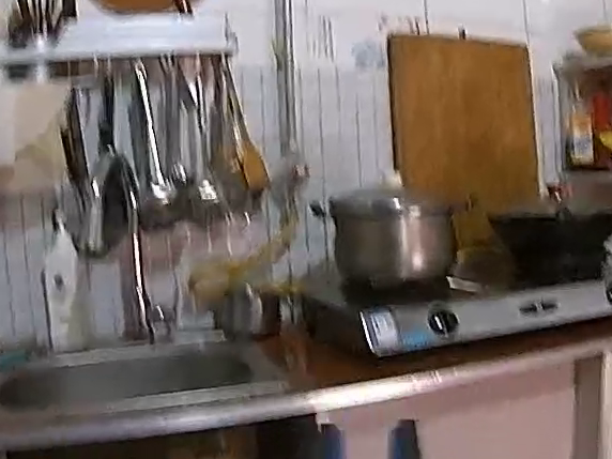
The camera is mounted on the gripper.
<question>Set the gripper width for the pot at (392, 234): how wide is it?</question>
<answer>Roughly 0.24 m</answer>
